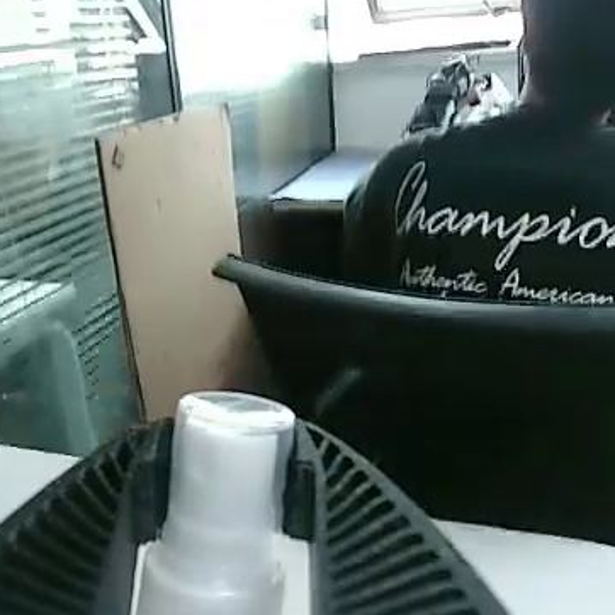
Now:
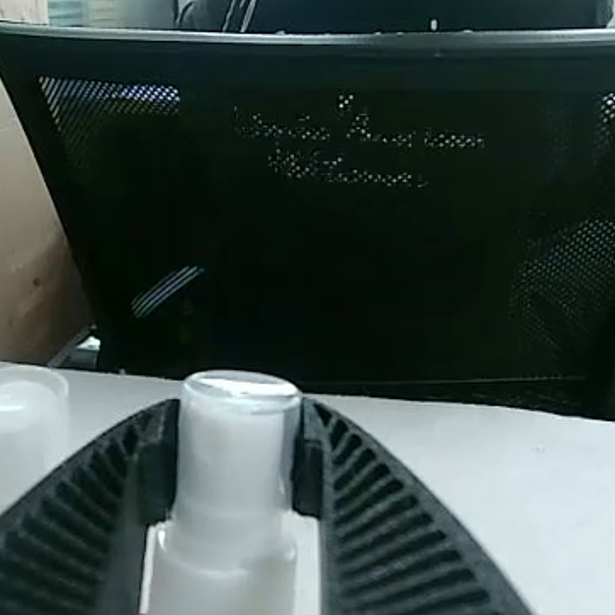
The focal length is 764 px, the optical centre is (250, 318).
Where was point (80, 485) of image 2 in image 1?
on the gripper
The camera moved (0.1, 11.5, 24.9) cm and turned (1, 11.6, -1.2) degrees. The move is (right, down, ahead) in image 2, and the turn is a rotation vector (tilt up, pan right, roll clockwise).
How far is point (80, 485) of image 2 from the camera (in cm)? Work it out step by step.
Same point in image 1: it moves with the camera, so can't triangulate
Depth: about 11.1 cm
